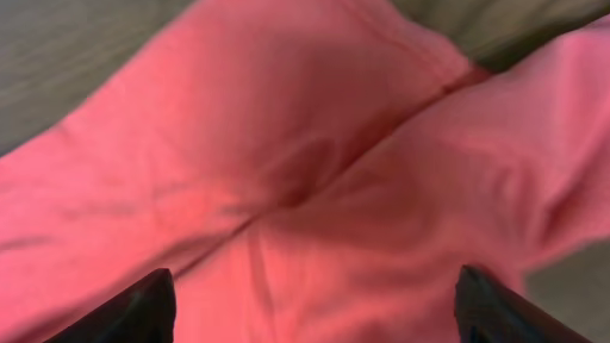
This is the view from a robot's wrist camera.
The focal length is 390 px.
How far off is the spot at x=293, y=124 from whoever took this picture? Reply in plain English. 0.198 metres from the camera.
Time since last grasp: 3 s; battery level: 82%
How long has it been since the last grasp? 3 seconds
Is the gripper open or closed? The gripper is open, with its two dark fingertips well apart.
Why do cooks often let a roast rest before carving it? Resting helps the meat hold on to its juices when it is cut.
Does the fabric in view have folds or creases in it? Yes, the fabric has visible folds and creases.
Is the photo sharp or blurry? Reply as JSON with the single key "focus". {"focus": "blurry"}
